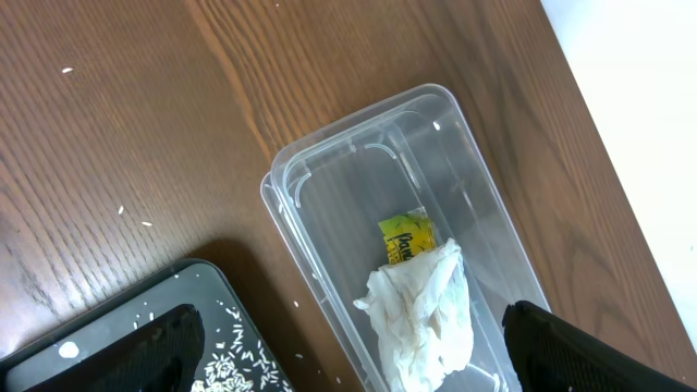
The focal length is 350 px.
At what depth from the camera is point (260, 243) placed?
0.998 ft

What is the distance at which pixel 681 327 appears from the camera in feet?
1.425

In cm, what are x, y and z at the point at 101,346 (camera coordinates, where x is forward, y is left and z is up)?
(26.6, 18.8, -11.4)

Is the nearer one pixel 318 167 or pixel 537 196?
pixel 318 167

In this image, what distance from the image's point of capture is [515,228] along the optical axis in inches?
14.78

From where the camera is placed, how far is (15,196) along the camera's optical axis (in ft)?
0.849

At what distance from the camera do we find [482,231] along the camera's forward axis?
0.362 m

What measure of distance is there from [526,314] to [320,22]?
317mm

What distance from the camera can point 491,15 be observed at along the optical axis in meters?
0.378

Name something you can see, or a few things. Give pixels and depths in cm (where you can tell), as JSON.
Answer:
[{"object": "black tray", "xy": [120, 318], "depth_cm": 26.9}, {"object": "crumpled tissue", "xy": [425, 310], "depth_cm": 30.0}, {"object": "snack wrapper", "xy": [405, 239], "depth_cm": 31.3}, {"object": "clear tub", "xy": [285, 207]}]

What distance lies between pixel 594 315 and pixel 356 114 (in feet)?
1.157

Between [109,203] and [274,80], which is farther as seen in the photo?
[274,80]

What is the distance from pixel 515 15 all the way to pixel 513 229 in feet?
0.770

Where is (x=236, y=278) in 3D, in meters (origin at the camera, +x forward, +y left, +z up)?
(0.298, 0.095, -0.069)

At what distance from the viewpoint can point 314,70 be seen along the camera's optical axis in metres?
0.323

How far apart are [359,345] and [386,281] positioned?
0.239 ft

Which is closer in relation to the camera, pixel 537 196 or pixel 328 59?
pixel 328 59

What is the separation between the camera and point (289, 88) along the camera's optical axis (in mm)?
316
